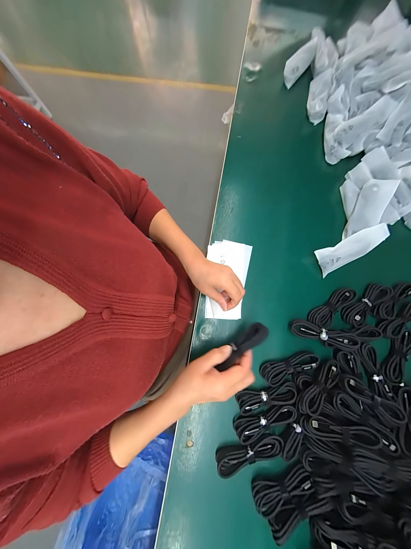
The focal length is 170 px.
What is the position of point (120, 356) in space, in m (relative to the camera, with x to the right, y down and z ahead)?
(-0.096, 0.092, 0.197)

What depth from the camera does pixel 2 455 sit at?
13.8 centimetres

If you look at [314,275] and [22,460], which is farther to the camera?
[314,275]

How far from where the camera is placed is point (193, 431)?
1.053 ft

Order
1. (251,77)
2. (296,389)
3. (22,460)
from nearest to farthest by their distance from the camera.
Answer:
(22,460) → (296,389) → (251,77)

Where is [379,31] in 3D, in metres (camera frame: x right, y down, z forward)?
(0.438, -0.612, 0.439)

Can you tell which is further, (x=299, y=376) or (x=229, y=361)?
(x=299, y=376)

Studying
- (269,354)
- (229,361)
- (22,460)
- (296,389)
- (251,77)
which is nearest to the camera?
(22,460)

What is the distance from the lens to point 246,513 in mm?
328

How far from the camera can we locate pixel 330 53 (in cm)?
47.3

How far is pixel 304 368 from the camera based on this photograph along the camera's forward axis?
0.323m

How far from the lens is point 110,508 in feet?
2.975

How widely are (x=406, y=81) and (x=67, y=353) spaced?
81.0 centimetres

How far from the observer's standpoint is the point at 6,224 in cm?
13.1

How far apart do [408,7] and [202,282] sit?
125.7 centimetres

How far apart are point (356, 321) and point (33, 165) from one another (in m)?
0.533

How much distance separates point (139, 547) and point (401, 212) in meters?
1.711

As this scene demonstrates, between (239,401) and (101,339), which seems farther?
(239,401)

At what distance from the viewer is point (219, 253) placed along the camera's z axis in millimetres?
394

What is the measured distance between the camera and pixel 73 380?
0.540 feet

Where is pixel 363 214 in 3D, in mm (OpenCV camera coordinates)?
(347, -131, 382)

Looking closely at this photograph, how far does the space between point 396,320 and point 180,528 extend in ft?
1.797

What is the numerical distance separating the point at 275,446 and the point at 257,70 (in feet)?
3.022
